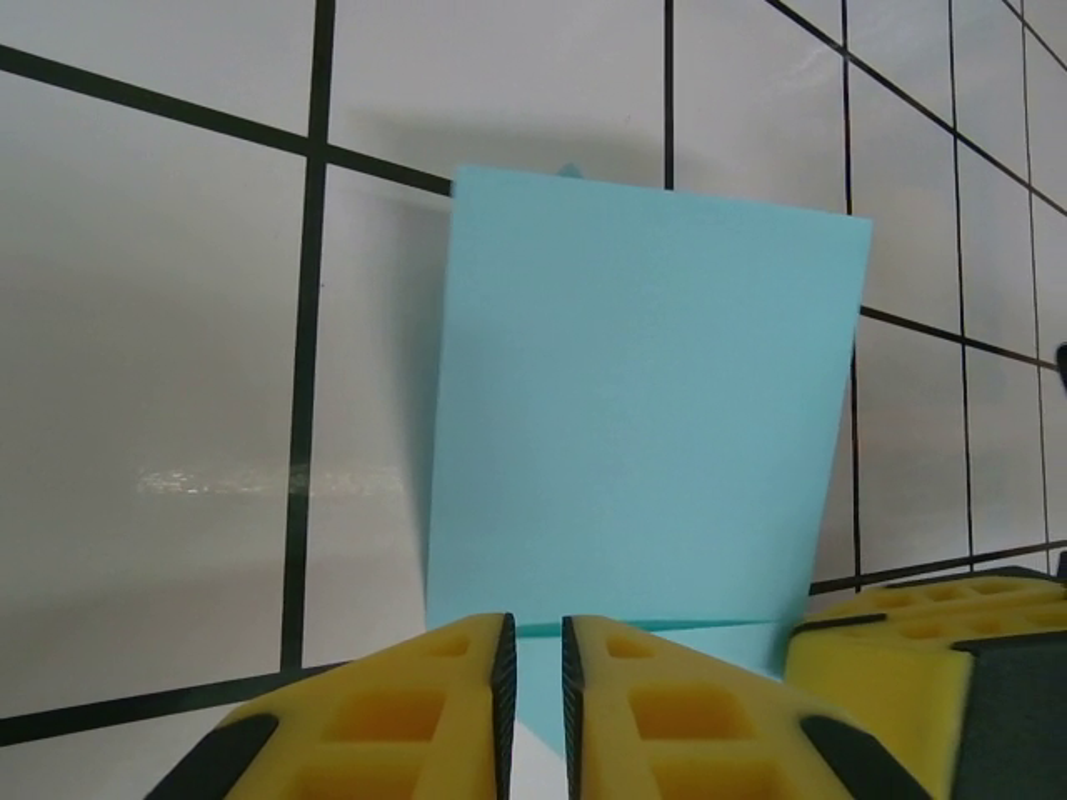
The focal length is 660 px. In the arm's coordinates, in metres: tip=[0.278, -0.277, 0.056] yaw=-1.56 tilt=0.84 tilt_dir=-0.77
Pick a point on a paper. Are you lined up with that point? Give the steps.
Paper: pixel (646, 345)
Where the gripper would land, going straight down: (391, 593)
Gap right in the image ≈ 0.041 m
Gap up in the image ≈ 0.050 m
Image right, in the arm's axes = (cos(yaw), sin(yaw)) = (cos(-1.56), sin(-1.56)) = (0.011, -1.000)
Image up, in the arm's axes = (-sin(yaw), cos(yaw)) = (1.000, 0.011)
Move = gap right × image right + gap up × image up = 0.041 × (0.011, -1.000) + 0.050 × (1.000, 0.011) = (0.050, -0.040) m
New position = tip + move = (0.278, -0.277) + (0.050, -0.040) = (0.328, -0.317) m
Length of the move = √(0.050² + (-0.040)²) = 0.064 m
Lined up (within 0.02 m)? 0.064 ≥ 0.02, so no
